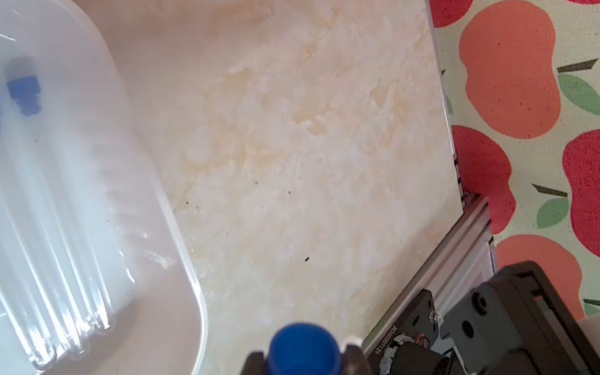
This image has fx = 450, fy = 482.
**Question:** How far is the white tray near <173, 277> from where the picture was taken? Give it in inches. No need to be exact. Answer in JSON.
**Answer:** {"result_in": 12}

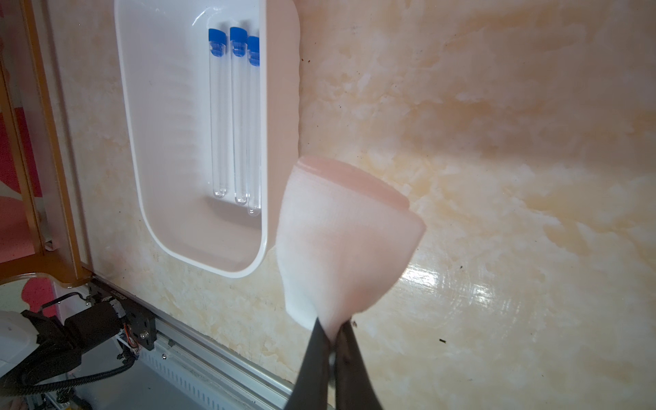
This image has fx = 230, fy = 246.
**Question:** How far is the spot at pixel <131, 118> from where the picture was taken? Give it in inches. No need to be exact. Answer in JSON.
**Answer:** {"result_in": 9}

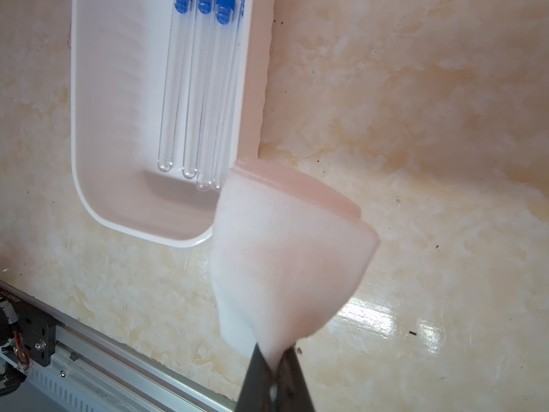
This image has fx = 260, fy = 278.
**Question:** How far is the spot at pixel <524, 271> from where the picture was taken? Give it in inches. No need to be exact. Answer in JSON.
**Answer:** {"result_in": 7}

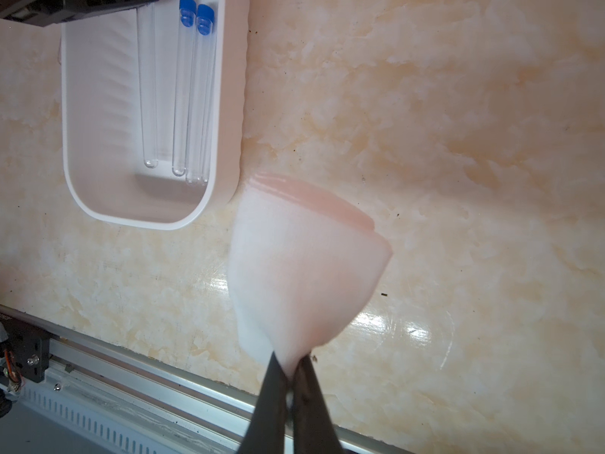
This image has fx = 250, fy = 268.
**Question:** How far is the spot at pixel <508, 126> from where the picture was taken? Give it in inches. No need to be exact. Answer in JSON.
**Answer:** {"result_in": 8}

